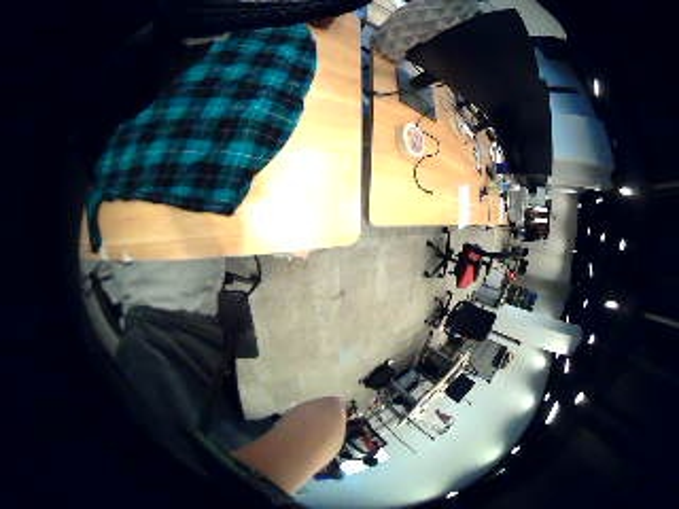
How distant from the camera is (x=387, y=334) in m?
1.711

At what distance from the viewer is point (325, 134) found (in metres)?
0.297

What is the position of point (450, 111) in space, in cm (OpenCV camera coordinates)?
(53.3, -59.6, 58.9)

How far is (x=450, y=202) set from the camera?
645 millimetres

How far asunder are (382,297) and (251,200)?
158.6cm

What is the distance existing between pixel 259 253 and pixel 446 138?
81.6cm

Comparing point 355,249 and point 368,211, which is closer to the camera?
point 368,211

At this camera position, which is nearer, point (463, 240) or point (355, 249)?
point (355, 249)

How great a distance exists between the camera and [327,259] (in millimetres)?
1200

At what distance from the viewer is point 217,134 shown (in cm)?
19.9

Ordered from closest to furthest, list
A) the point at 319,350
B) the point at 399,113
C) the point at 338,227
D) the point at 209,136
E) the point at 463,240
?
the point at 209,136 → the point at 338,227 → the point at 399,113 → the point at 319,350 → the point at 463,240

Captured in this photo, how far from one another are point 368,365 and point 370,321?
80.0 cm

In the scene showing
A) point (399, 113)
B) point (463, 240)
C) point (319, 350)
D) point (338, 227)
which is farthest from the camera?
point (463, 240)

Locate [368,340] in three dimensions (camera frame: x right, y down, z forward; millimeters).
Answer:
(276, 1193, 1572)

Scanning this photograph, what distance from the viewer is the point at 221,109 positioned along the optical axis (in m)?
0.189

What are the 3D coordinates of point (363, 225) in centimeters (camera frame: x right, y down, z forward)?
(16.9, -4.6, 131.0)

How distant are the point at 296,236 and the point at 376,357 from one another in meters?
2.186

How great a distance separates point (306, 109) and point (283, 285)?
1.064 meters

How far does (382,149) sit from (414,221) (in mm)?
262

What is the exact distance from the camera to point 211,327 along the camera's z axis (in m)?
0.355

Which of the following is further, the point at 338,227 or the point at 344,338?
the point at 344,338

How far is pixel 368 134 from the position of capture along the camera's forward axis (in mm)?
410

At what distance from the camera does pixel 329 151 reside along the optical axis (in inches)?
12.12
